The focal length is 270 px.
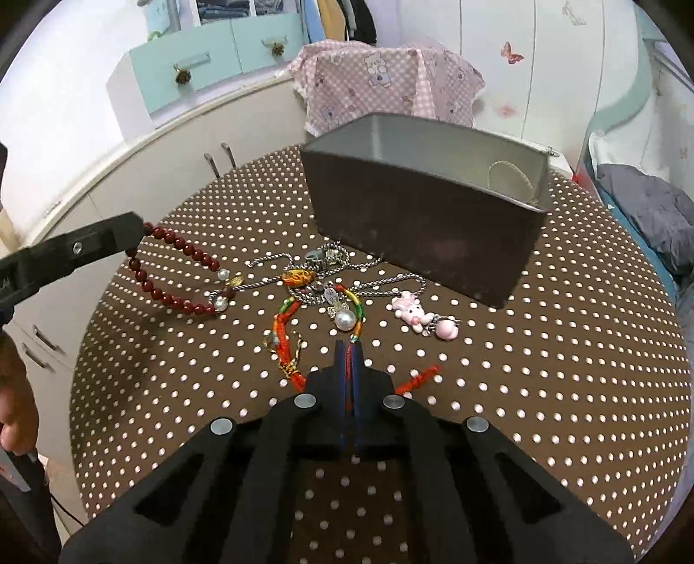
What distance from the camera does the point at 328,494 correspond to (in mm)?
88

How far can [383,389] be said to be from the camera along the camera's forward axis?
0.085m

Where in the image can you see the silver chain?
[312,297]

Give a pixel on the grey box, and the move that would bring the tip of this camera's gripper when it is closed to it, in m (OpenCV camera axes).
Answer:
[425, 243], offset (0.042, -0.058, 0.009)

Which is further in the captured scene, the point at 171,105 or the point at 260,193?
the point at 171,105

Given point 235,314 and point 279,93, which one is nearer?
point 235,314

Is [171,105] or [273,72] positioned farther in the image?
[273,72]

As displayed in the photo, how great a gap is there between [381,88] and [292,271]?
84.7 cm

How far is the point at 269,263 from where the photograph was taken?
18.0 centimetres

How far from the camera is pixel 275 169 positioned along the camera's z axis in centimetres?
27.9

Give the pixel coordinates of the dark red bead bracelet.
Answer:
(182, 278)

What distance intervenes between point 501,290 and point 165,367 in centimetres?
19.9

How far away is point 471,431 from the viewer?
0.061m

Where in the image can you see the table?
[174, 434]

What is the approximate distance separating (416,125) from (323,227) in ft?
0.349

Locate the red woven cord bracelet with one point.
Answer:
(284, 334)

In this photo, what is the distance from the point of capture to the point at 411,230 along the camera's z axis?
138 mm

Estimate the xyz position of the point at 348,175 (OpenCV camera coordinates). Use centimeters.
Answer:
(0.2, -5.9, 13.7)

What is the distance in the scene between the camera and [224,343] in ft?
0.465

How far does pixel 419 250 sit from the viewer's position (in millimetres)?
145

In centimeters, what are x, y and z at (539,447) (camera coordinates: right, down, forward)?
(9.0, 7.6, 8.3)

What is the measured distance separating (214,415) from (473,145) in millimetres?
234

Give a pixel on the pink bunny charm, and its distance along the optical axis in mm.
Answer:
(412, 313), 135 mm
